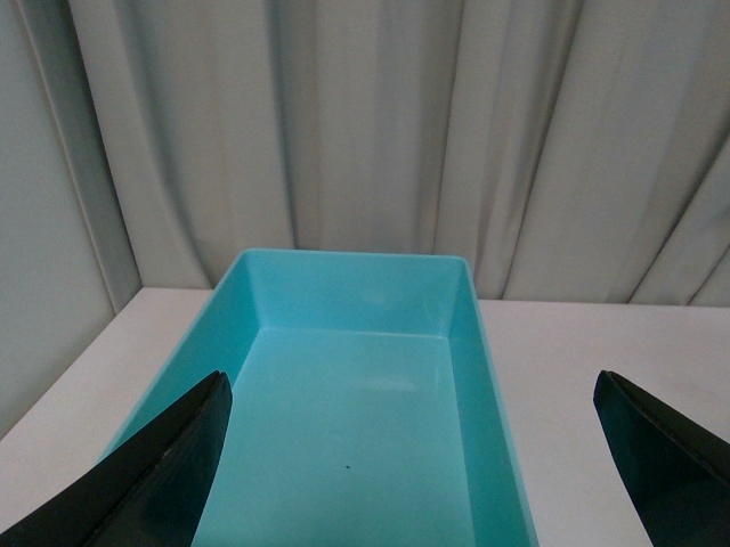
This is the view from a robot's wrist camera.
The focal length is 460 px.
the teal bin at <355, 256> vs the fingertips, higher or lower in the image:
higher
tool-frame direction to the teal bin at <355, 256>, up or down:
down
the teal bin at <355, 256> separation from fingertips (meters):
0.376
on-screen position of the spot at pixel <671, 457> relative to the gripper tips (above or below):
below
